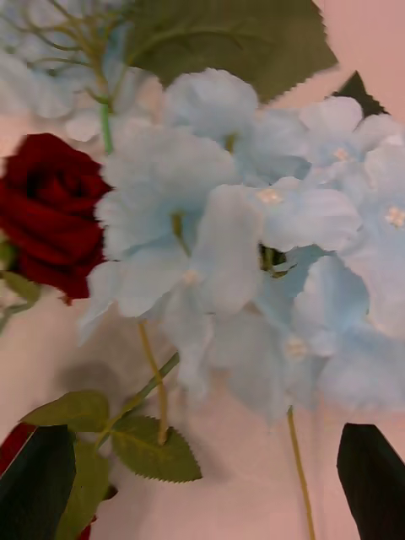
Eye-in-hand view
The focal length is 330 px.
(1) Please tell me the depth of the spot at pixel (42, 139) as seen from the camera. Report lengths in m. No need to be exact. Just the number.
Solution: 0.19
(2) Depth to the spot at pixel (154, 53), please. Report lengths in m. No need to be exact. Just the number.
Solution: 0.21
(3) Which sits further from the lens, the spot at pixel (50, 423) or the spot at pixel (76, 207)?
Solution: spot at pixel (50, 423)
